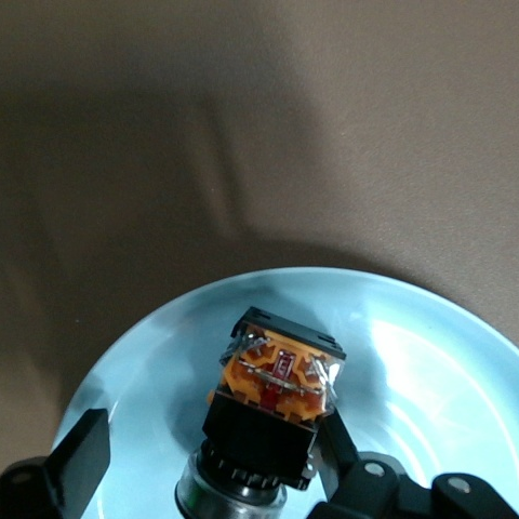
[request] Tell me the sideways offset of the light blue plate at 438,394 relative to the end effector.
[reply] right: 7.7 centimetres
